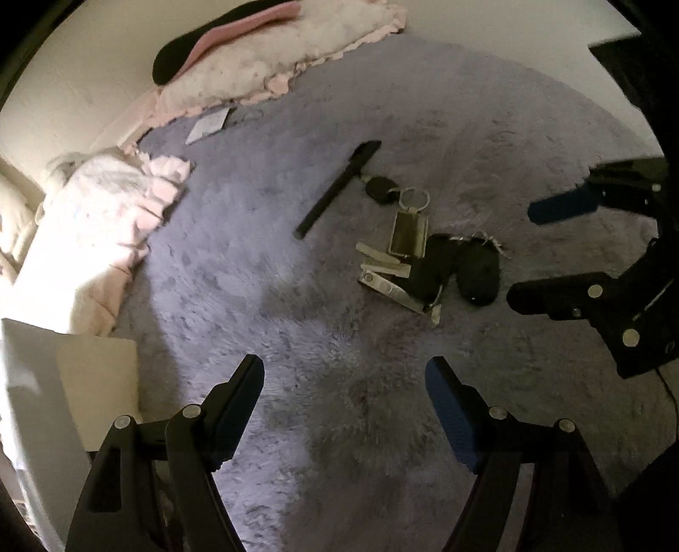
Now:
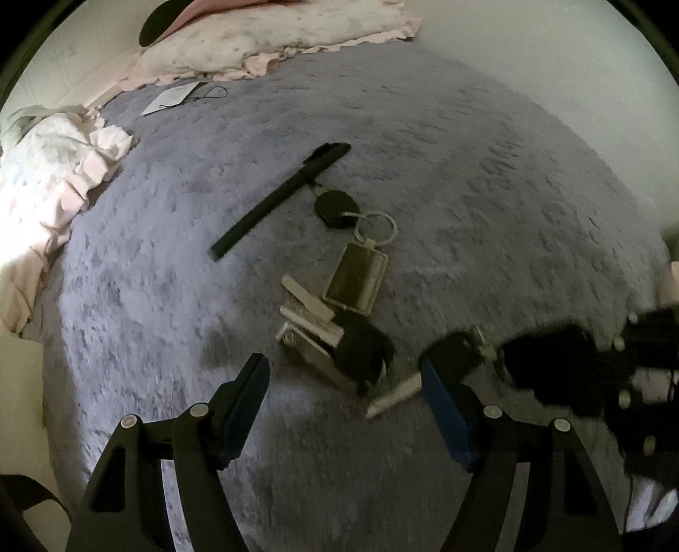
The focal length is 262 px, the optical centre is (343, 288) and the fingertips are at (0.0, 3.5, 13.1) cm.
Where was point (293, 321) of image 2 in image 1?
[370, 269]
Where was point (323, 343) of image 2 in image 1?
[396, 279]
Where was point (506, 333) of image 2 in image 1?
[527, 262]
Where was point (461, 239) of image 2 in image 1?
[479, 196]
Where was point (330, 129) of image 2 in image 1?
[361, 130]
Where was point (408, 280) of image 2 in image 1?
[445, 232]
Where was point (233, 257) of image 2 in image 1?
[314, 234]
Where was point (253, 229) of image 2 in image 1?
[324, 213]
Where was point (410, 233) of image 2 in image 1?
[439, 199]
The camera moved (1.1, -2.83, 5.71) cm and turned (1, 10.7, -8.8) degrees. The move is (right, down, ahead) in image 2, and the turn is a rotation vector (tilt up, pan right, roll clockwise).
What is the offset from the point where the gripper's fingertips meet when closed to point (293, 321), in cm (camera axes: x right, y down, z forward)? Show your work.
In image 1: (370, 269)
Lens distortion: small
Corrected for the turn = (370, 269) rotated by (-1, -10.7, 8.8) degrees = (323, 274)
Disparity in y = 274 - 321 = -47 px
Pixels from centre = 274 - 288 = -14 px
Depth = (focal length × move down - pixels from centre × move ahead) / disparity = (262 × (-2.83) - (-14) × 5.71) / (-47) = (-741.46 - (-79.94)) / (-47) = -661.52 / (-47) = 14.1 cm
Right of the camera = (x - centre x) × depth / focal length = (293 - 343) × 14.1 / 262 = -2.7 cm
Down from the camera = (y - centre y) × depth / focal length = (321 - 288) × 14.1 / 262 = 1.8 cm
From the fingertips = (right, down, depth) - fingertips = (-2.7, 1.8, 14.1) - (0.0, 3.5, 13.1) = (-2.7, -1.7, 1.0) cm
Between the fingers? maybe
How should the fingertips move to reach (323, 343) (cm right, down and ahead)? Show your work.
In image 1: (396, 279)
Lens distortion: small
Corrected for the turn = (396, 279) rotated by (-1, -10.7, 8.8) degrees = (347, 288)
Disparity in y = 288 - 343 = -55 px
Pixels from centre = 288 - 288 = 0 px
Depth = (focal length × move down - pixels from centre × move ahead) / disparity = (262 × (-2.83) - 0 × 5.71) / (-55) = (-741.46 - 0) / (-55) = -741.46 / (-55) = 13.5 cm
Right of the camera = (x - centre x) × depth / focal length = (323 - 343) × 13.5 / 262 = -1.0 cm
Down from the camera = (y - centre y) × depth / focal length = (343 - 288) × 13.5 / 262 = 2.8 cm
From the fingertips = (right, down, depth) - fingertips = (-1.0, 2.8, 13.5) - (0.0, 3.5, 13.1) = (-1.0, -0.7, 0.4) cm
Between the fingers? maybe
